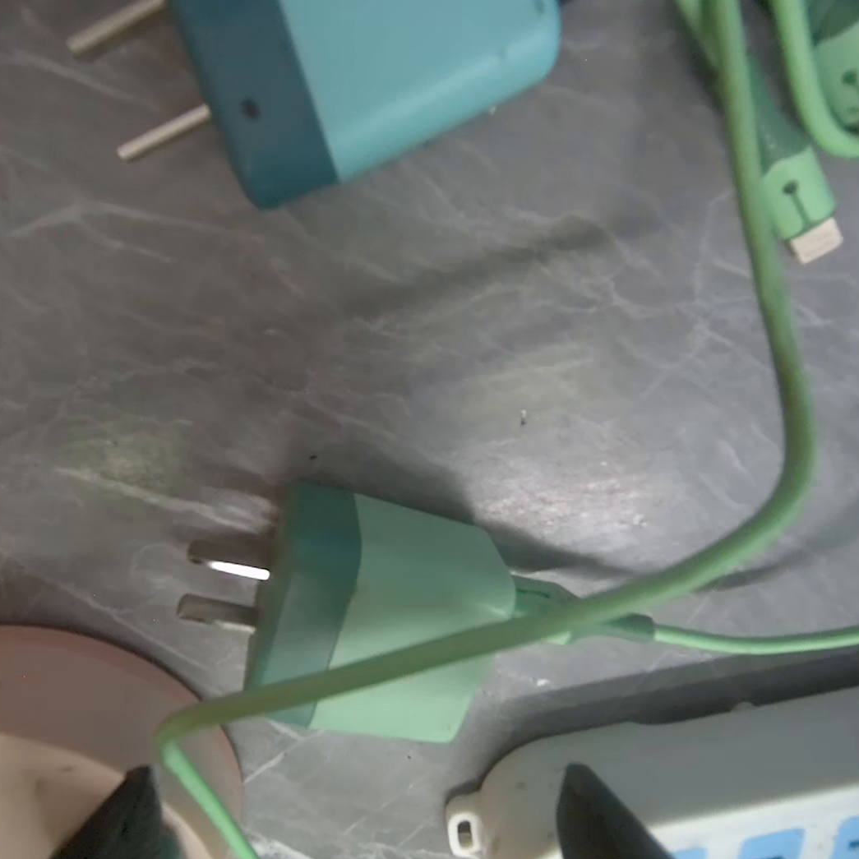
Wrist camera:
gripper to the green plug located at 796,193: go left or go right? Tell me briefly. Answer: Right!
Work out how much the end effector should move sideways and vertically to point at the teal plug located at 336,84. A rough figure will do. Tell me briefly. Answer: Roughly 2 millimetres left and 98 millimetres up.
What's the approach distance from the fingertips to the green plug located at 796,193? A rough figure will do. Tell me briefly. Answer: Estimated 45 millimetres.
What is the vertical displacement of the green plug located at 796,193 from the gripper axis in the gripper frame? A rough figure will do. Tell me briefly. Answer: Estimate: 87 millimetres up.
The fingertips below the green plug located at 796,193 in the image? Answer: Yes.
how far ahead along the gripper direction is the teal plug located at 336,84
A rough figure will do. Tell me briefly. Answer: About 20 millimetres.
